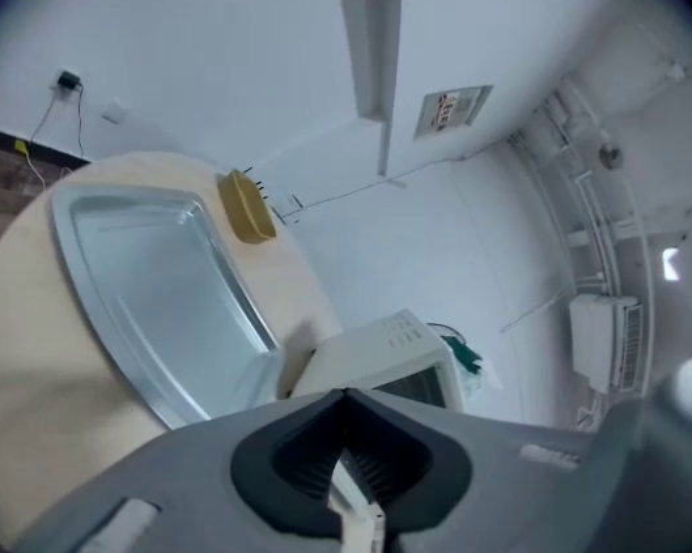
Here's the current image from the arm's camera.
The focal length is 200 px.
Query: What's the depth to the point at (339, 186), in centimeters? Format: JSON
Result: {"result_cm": 162.4}
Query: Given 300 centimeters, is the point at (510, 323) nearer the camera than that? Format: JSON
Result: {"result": true}
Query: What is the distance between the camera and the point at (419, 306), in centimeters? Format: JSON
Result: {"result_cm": 171.8}
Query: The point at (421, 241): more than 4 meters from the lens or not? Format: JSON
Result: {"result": false}
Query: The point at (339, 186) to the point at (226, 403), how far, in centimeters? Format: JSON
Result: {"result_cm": 171.2}
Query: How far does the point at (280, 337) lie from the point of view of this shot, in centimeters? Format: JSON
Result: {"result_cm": 36.4}
